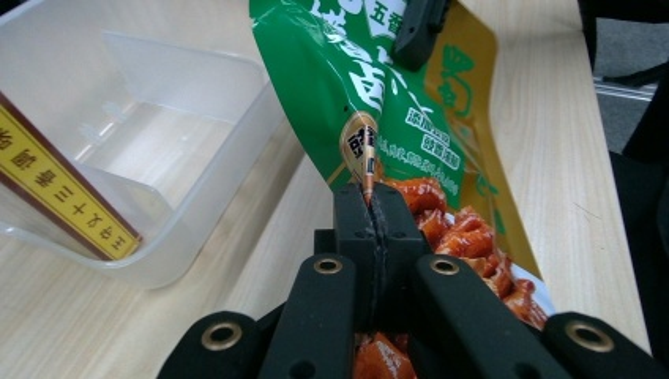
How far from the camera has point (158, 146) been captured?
259 mm

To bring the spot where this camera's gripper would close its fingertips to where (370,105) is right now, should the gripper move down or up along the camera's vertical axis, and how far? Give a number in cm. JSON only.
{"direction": "up", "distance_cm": 3.8}

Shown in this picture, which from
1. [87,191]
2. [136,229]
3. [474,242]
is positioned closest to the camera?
[474,242]

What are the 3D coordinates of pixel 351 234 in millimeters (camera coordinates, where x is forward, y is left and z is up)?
(81, -4, -10)

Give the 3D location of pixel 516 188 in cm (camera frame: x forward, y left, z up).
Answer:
(22.7, -12.1, 0.1)

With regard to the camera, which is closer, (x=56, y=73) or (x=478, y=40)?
(x=478, y=40)

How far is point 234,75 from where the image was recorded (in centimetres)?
23.1

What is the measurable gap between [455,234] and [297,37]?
0.297 ft

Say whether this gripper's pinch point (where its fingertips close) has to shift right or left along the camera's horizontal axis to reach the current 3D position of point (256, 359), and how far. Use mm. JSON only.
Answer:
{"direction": "left", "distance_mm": 22}

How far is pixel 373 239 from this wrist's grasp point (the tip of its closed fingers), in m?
0.03

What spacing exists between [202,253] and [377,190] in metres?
0.14

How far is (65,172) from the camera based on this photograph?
14.9cm

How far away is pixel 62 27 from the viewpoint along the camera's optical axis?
0.736ft

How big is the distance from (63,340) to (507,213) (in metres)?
0.26

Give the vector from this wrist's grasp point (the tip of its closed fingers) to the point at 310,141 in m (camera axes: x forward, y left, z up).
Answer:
(0.022, 0.019, 0.027)

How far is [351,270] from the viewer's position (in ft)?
0.23

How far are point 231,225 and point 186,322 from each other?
0.202 feet

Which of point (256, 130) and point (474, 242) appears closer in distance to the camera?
point (474, 242)

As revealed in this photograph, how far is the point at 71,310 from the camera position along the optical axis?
0.622 feet

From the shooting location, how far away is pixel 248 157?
230mm

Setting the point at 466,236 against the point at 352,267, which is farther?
the point at 466,236

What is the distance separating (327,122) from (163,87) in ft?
0.66

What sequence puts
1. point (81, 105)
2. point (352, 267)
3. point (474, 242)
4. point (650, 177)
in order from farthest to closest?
point (650, 177)
point (81, 105)
point (474, 242)
point (352, 267)

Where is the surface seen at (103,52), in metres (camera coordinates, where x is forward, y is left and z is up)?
(0.253, 0.172, 0.102)

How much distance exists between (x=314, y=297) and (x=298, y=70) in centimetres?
9.0

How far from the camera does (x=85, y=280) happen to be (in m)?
0.20

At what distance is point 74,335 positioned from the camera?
18.2cm
